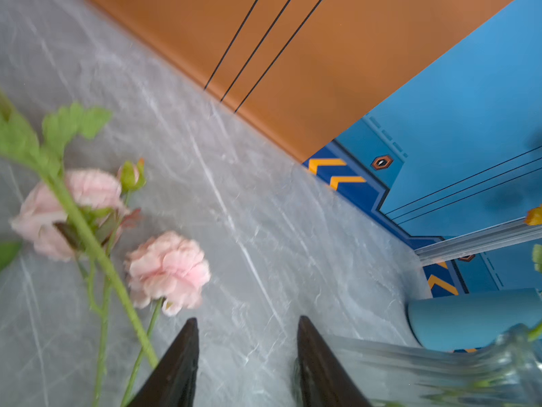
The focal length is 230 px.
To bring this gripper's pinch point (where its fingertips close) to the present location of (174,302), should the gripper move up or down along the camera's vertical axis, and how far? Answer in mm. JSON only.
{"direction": "down", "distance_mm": 30}

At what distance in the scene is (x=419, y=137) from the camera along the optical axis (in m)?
0.513

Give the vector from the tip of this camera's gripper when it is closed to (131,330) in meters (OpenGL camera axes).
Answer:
(-0.115, -0.056, -0.099)

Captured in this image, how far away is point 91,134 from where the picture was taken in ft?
0.648

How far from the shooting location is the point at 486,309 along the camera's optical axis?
47.8 cm

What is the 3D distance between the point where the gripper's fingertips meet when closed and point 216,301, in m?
0.181

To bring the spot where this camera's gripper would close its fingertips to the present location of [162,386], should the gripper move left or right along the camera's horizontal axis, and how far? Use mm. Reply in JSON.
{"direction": "left", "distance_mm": 18}

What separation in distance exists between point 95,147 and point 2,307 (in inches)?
6.06

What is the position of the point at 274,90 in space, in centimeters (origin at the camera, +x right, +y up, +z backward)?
(0.4, 20.4, -43.7)

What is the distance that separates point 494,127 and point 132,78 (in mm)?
663

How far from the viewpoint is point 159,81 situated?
0.337 metres

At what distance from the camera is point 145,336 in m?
0.180

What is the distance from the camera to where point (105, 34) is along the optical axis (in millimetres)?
302

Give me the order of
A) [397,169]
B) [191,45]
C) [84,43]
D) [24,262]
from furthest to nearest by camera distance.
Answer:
[397,169] → [191,45] → [84,43] → [24,262]

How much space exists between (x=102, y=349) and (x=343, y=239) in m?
0.451

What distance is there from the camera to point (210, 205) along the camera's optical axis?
1.010 feet

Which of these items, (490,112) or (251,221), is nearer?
(251,221)

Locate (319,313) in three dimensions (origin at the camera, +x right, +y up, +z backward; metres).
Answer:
(0.074, -0.161, -0.370)

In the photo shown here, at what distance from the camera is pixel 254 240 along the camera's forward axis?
0.338 metres

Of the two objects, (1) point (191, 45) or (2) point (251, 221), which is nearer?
(2) point (251, 221)

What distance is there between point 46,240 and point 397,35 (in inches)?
19.78

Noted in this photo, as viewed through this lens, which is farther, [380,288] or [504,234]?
[504,234]

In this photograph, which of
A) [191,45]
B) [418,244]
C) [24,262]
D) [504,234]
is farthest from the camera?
[418,244]

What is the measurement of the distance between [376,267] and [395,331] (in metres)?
0.126

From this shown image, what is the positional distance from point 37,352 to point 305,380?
0.195 metres

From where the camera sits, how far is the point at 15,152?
0.133m

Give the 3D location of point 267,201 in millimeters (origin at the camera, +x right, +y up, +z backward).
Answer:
(-9, 3, -392)
